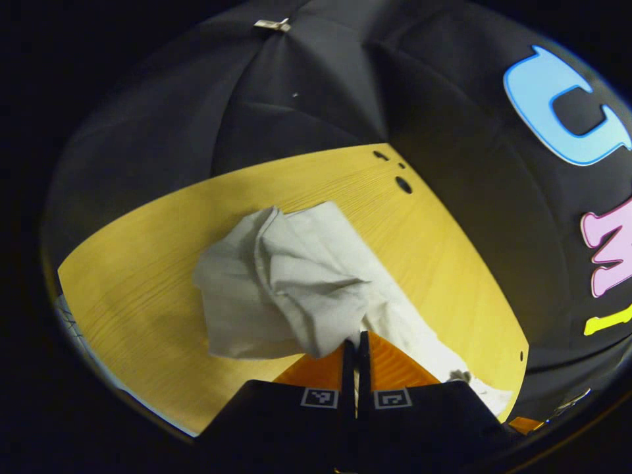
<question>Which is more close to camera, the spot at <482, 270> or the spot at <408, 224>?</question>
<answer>spot at <408, 224></answer>
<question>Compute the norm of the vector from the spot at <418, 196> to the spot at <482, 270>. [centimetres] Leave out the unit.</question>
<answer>30.2</answer>
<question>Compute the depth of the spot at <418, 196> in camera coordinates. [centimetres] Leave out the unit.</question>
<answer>44.2</answer>
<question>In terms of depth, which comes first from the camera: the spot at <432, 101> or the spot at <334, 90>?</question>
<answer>spot at <432, 101></answer>
